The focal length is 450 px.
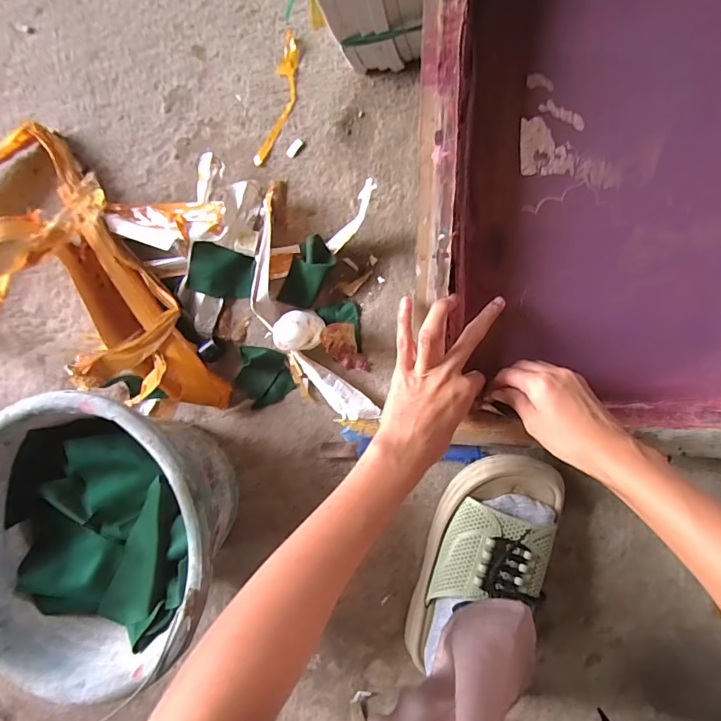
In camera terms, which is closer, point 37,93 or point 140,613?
point 140,613

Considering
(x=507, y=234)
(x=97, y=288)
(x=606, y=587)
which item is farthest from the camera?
(x=97, y=288)

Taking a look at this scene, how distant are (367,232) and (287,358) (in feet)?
0.527

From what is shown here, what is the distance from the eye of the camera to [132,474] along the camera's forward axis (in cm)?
40.7

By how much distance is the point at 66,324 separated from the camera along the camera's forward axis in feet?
1.727

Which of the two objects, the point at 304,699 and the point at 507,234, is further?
the point at 304,699

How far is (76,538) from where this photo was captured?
0.425 metres

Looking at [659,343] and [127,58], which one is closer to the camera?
[659,343]

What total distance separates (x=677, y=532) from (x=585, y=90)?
32.1 cm

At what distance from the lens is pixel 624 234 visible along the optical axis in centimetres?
37.8

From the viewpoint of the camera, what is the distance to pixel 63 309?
52.5 centimetres

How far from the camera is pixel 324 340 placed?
45.8 centimetres

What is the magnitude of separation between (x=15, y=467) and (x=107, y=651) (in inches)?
7.36

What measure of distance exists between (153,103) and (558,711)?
0.790 meters

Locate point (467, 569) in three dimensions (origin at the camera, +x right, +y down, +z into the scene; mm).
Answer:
(98, 191, 409)

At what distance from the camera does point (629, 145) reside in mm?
351

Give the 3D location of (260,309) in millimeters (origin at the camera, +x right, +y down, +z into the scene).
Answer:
(-103, -53, 458)

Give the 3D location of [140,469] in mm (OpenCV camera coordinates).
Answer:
(-200, 99, 406)

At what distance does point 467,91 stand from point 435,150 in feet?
0.186

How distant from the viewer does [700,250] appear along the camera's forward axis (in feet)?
1.229

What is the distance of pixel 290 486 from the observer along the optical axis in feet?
1.613

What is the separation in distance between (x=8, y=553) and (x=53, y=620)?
0.256ft

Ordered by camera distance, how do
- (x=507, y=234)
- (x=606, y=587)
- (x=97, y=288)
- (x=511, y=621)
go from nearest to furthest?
1. (x=511, y=621)
2. (x=507, y=234)
3. (x=606, y=587)
4. (x=97, y=288)
